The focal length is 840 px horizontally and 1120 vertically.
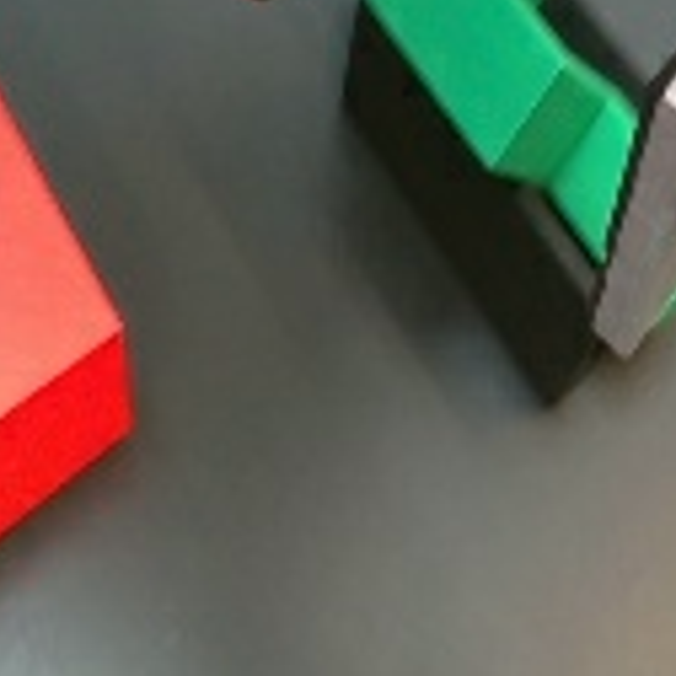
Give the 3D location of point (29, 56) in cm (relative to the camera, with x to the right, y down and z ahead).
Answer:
(-11.3, -7.8, 31.0)

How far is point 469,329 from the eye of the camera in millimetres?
298

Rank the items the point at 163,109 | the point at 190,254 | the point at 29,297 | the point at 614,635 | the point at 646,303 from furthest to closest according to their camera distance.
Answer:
the point at 163,109
the point at 190,254
the point at 614,635
the point at 29,297
the point at 646,303

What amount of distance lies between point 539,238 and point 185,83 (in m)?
0.142

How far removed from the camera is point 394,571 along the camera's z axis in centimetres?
26.2

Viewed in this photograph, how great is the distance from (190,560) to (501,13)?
14.9cm

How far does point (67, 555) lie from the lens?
24.9 centimetres

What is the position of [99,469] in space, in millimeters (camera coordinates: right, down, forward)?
(-71, 29, 259)

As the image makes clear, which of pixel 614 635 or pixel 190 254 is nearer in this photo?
pixel 614 635

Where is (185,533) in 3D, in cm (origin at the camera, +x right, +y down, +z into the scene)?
(-4.5, 4.3, 25.6)

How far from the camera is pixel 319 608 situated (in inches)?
10.01

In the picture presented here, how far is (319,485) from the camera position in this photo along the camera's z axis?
10.56 inches

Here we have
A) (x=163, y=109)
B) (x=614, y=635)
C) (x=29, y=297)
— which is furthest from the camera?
(x=163, y=109)

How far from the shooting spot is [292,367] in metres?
0.282

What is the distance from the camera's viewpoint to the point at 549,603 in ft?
0.870

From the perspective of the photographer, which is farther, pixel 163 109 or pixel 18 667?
pixel 163 109

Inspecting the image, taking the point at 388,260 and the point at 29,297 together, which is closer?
the point at 29,297

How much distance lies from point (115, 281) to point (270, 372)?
0.186 ft

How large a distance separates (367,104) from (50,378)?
0.483ft

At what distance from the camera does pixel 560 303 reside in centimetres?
26.3

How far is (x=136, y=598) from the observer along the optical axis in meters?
0.248

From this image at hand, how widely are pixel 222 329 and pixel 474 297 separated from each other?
0.295 ft

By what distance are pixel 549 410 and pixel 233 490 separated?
4.35 inches
